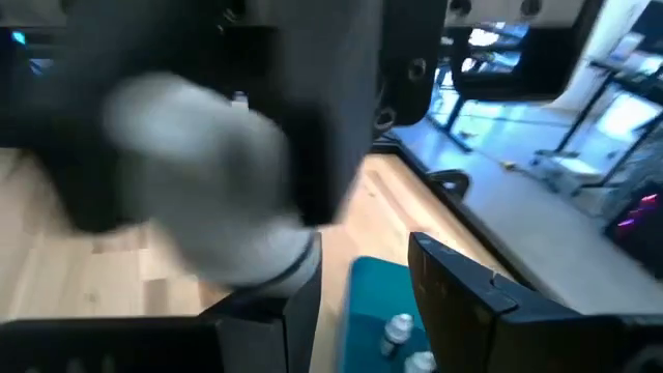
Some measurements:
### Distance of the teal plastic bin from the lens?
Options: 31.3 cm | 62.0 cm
31.3 cm

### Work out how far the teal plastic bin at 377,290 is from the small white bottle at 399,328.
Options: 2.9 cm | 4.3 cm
4.3 cm

